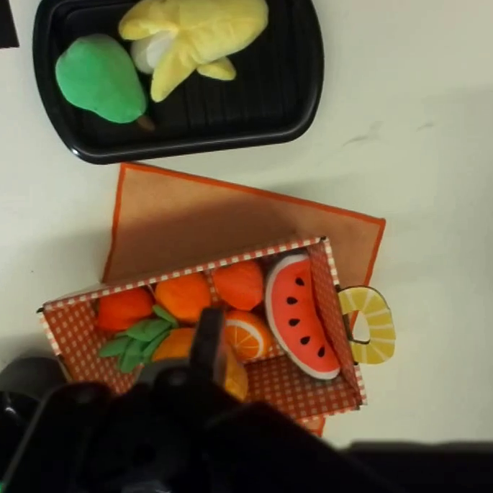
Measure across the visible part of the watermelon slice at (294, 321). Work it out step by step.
True size ≈ 4.6 cm
Edge pixels: (271, 328), (316, 315)
Size in pixels = √((316 − 271)² + (328 − 315)²) = 47 px
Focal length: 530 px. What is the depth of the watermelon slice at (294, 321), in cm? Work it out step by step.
Distance from the camera = focal length × true size / size in pixels = 530 × 4.6 / 47 = 51.9 cm
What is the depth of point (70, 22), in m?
0.482
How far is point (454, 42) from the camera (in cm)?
50.0
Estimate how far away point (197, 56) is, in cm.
45.2
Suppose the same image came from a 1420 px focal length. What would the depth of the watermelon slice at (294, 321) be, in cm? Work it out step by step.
Distance from the camera = focal length × true size / size in pixels = 1420 × 4.6 / 47 = 139.0 cm
